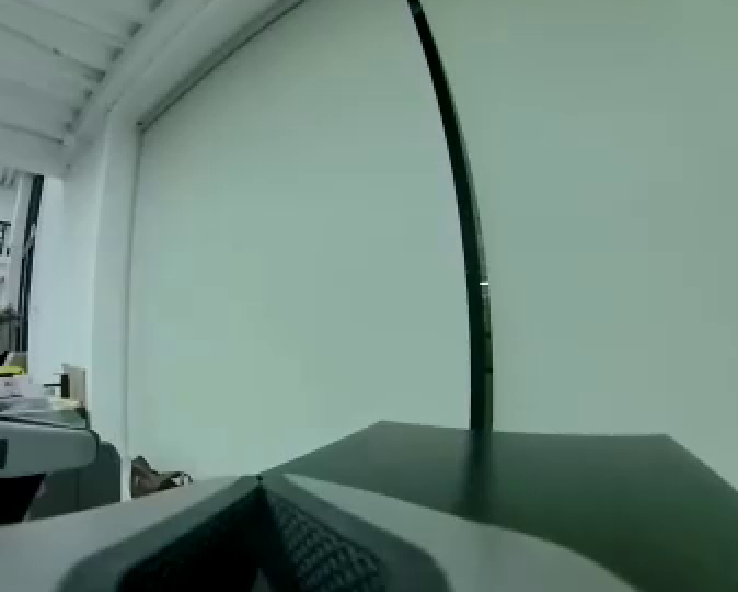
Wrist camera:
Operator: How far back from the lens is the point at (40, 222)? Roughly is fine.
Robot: From the lens, the point at (40, 222) is about 94 inches away.
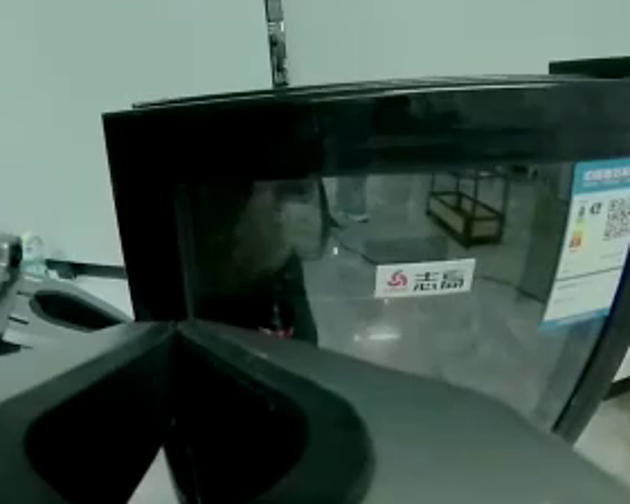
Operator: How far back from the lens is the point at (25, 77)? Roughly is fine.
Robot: From the lens, the point at (25, 77) is about 27 inches away.
